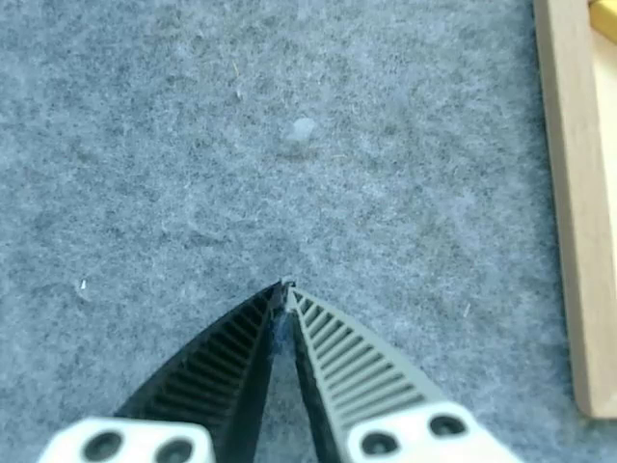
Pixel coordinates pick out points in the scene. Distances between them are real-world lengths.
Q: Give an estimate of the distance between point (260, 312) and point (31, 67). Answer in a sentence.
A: Point (31, 67) lies at a distance from point (260, 312) of about 11.8 centimeters.
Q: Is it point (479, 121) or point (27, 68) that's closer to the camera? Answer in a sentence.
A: Looking at point (479, 121) and point (27, 68), what sits nearer the lens is point (479, 121).
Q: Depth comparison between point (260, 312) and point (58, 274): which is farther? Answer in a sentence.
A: Checking point (260, 312) against point (58, 274), the farther from the camera turns out to be point (58, 274).
